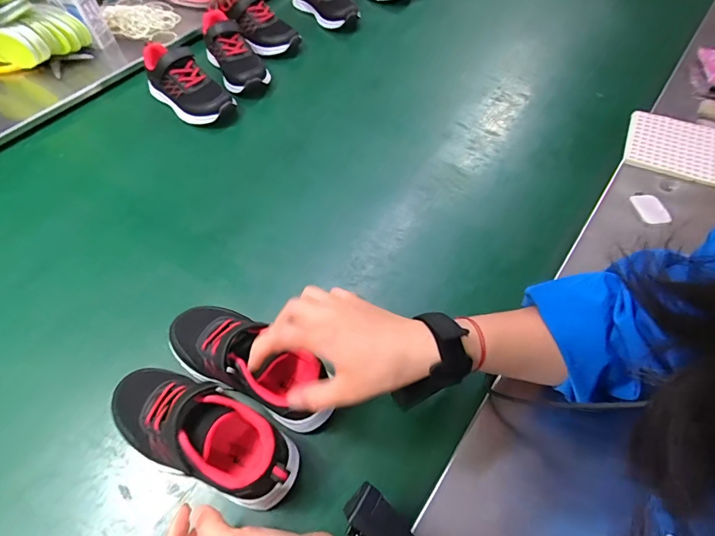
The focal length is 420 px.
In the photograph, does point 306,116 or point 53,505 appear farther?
point 306,116

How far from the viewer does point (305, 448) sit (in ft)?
1.312

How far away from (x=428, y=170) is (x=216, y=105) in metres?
0.352

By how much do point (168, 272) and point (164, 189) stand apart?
0.473 feet

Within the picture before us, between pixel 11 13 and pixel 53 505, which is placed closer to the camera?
pixel 53 505

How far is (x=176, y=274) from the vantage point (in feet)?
1.647

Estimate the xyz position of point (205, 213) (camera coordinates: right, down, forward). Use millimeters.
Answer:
(-200, -73, 552)

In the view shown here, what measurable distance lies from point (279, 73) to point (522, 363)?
0.640 metres

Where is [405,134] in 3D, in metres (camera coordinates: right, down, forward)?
(0.075, -0.205, 0.636)

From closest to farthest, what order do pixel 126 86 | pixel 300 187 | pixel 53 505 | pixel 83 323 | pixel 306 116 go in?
pixel 53 505
pixel 83 323
pixel 300 187
pixel 306 116
pixel 126 86

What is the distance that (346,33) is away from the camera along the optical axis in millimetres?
803

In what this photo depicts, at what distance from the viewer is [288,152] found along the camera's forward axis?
0.615 meters

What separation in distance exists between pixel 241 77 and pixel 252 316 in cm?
42.8

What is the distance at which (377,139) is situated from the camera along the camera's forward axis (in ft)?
2.071

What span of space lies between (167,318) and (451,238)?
0.354 meters

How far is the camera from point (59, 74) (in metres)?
0.733

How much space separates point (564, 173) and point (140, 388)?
0.587 m

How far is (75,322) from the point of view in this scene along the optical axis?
47.7 centimetres

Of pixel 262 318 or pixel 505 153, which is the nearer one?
pixel 262 318

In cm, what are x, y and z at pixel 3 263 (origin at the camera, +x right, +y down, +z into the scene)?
(-43.8, -0.5, 52.1)

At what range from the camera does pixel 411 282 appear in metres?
0.506

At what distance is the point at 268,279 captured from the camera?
50.5 cm

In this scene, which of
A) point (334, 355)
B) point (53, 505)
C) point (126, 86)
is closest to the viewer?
point (334, 355)
